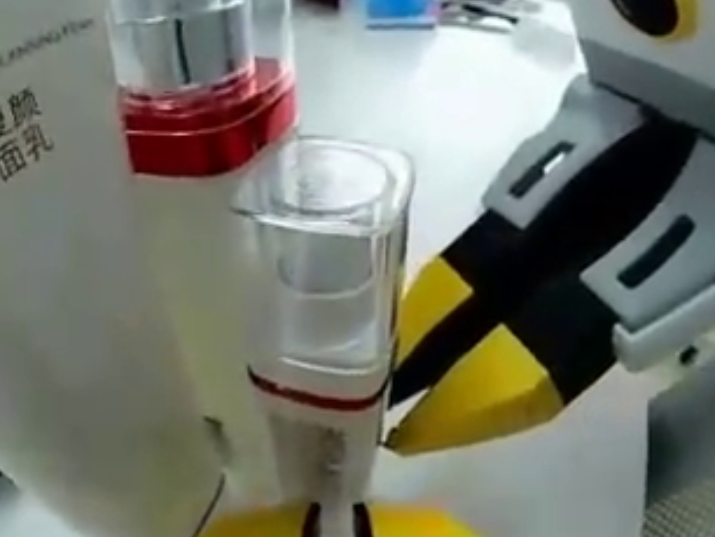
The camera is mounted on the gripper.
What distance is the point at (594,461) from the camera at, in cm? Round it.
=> 17 centimeters
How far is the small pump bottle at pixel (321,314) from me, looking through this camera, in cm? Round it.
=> 8 centimeters
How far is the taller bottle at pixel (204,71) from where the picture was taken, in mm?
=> 78 millimeters
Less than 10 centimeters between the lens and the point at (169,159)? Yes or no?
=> Yes
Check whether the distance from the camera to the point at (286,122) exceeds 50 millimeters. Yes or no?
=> Yes
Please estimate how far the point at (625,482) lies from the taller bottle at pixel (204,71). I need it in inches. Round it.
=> 8 inches
